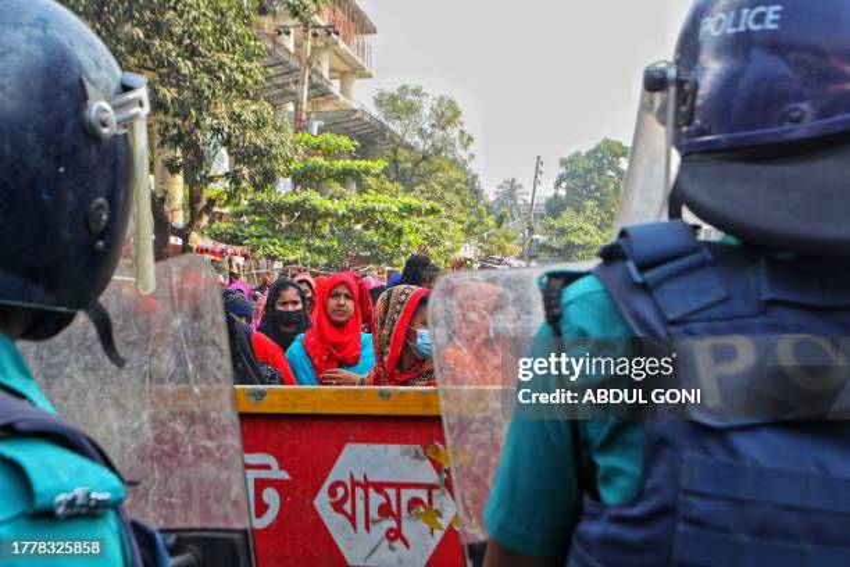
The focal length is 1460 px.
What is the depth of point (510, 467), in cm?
304.8
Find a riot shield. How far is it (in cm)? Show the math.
Position in the image: (157, 398)
Edges: (118, 278), (204, 528)
Span in the image = √((204 - 118)² + (528 - 278)²) = 264 px
Physical span ≈ 59.2 cm
Distance = focal length · physical span / span in the image = 1460 · 59.2 / 264 = 327.4 cm
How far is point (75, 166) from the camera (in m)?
3.029
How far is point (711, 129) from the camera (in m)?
3.014
